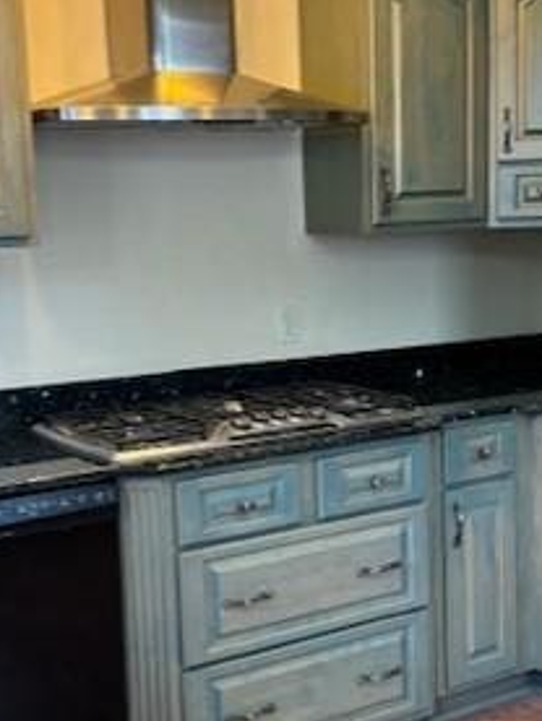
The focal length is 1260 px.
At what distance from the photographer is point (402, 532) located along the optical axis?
3268 millimetres

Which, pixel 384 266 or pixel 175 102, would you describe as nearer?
pixel 175 102

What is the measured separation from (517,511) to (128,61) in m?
1.63

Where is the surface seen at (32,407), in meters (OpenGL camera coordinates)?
(-0.63, -0.13, -3.40)

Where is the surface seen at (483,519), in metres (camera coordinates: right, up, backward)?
(0.60, -0.45, -3.48)

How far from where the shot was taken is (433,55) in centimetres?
356

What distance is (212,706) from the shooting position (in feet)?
9.89

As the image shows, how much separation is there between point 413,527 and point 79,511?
3.04 feet

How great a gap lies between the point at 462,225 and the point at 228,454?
115 cm

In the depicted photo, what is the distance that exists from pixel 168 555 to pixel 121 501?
0.18 m

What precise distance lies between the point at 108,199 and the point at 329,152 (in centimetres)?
66

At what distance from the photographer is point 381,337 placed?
13.0 feet

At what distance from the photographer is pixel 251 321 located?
3.73 metres

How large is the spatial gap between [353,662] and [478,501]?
1.95 feet

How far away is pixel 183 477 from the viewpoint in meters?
2.92

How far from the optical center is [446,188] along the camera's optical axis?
3.63 metres

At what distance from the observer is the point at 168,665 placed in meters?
2.96

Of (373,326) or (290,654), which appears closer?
(290,654)

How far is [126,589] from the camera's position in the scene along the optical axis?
9.57 ft

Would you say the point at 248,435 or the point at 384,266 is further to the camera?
the point at 384,266

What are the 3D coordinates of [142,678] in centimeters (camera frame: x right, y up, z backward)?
(-30, -75, -295)
